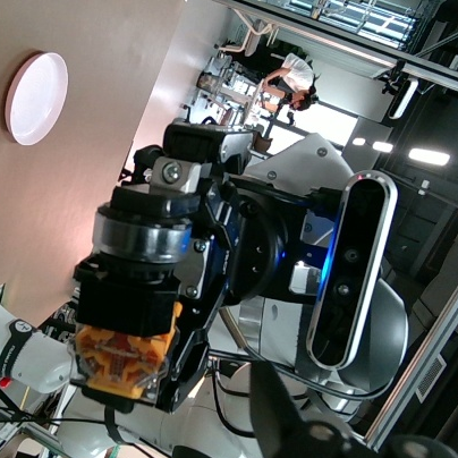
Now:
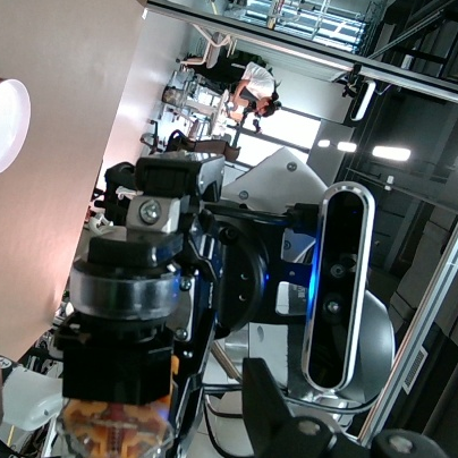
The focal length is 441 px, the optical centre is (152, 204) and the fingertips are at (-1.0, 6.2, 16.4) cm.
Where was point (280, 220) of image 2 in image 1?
[302, 200]
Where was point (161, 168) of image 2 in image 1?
[188, 135]
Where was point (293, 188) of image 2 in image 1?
[320, 173]
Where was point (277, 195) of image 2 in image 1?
[303, 178]
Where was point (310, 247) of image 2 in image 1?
[330, 232]
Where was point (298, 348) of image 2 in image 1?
[306, 327]
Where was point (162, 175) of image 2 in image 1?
[188, 141]
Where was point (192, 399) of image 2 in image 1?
[195, 352]
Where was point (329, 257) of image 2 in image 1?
[345, 243]
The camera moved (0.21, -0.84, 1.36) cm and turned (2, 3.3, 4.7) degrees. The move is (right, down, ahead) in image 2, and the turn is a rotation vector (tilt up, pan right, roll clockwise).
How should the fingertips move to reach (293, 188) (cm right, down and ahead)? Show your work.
In image 1: (320, 173)
Lens distortion: small, but the point shifts too little to triangulate reliably
Estimated depth ~ 27.9 cm
Right of the camera = (x - centre x) * depth / focal length = (293 - 152) * 27.9 / 441 = 8.9 cm
Down from the camera = (y - centre y) * depth / focal length = (188 - 204) * 27.9 / 441 = -1.0 cm
Offset = (right, down, depth) - fingertips = (8.9, -1.0, 27.9) - (-1.0, 6.2, 16.4) = (9.9, -7.2, 11.5) cm
Between the fingers? no
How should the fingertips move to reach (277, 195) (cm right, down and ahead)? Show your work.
In image 1: (303, 178)
Lens distortion: small, but the point shifts too little to triangulate reliably
Estimated depth ~ 28.0 cm
Right of the camera = (x - centre x) * depth / focal length = (277 - 152) * 28.0 / 441 = 7.9 cm
Down from the camera = (y - centre y) * depth / focal length = (195 - 204) * 28.0 / 441 = -0.6 cm
Offset = (right, down, depth) - fingertips = (7.9, -0.6, 28.0) - (-1.0, 6.2, 16.4) = (8.9, -6.8, 11.6) cm
Between the fingers? no
